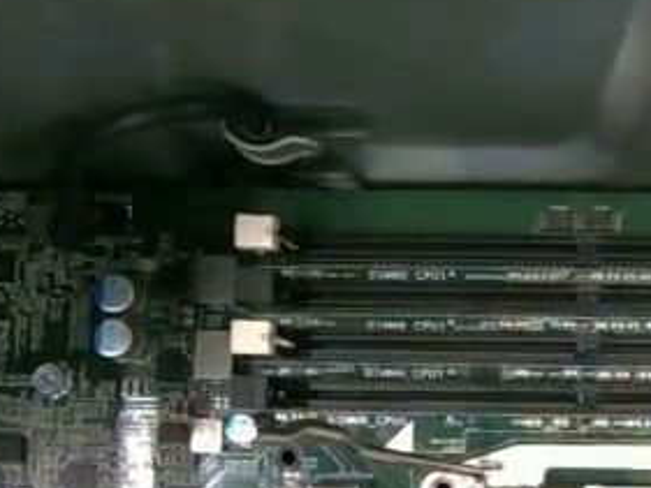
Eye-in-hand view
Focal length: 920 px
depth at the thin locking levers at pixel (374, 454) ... 19 cm.
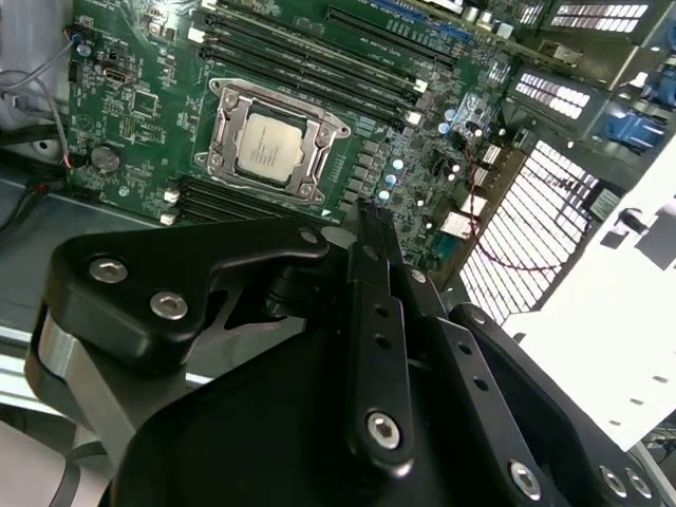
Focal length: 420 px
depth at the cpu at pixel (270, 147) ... 30 cm.
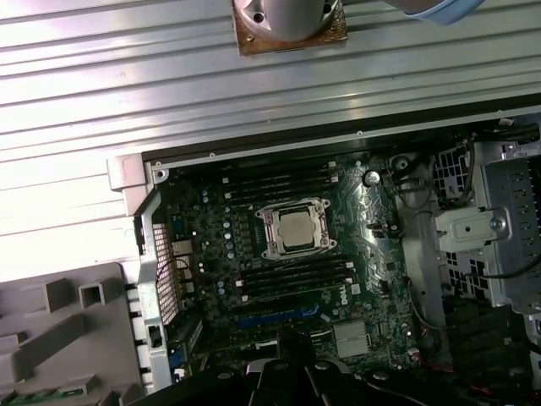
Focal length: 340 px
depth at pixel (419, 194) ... 48 cm.
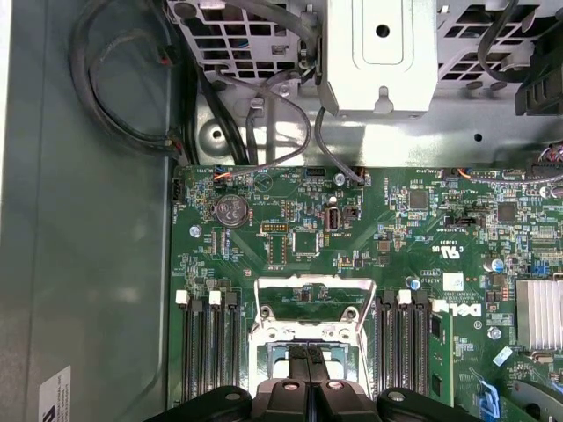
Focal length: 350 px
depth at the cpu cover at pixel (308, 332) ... 22 cm.
